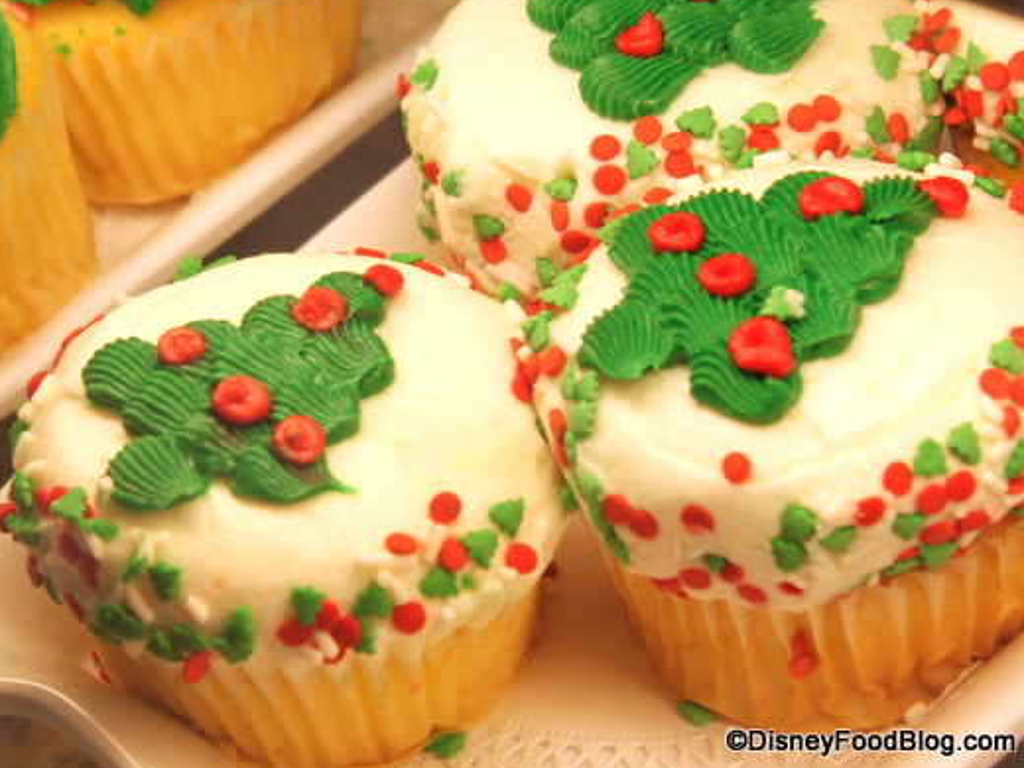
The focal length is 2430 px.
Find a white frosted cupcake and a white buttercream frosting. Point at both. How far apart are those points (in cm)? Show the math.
White frosted cupcake: at (648, 83), depth: about 36.0 cm
White buttercream frosting: at (321, 530), depth: about 31.6 cm
Offset in the image plane: about 7.8 cm
Depth offset = 36.0 - 31.6 = 4.4 cm
Distance = sqrt(offset in the image plane^2 + depth offset^2) = sqrt(7.8^2 + 4.4^2) = 9.0 cm
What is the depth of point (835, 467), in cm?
30.6
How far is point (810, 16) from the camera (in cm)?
36.4
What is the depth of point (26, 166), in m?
0.397
